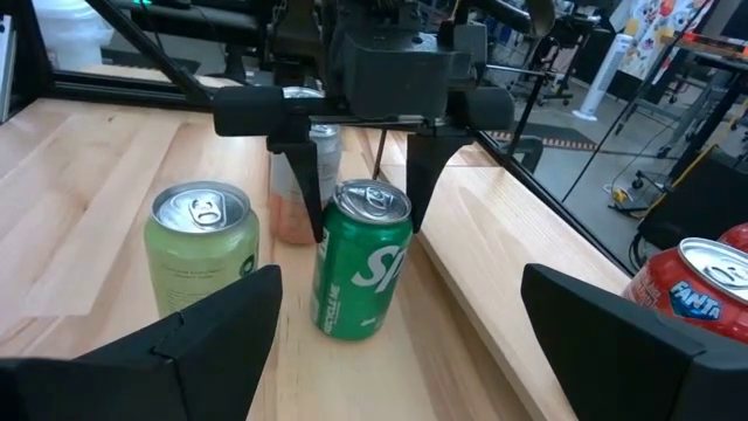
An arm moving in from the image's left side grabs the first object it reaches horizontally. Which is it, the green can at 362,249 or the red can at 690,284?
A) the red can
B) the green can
B
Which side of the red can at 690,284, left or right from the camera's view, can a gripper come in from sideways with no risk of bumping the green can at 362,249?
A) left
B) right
B
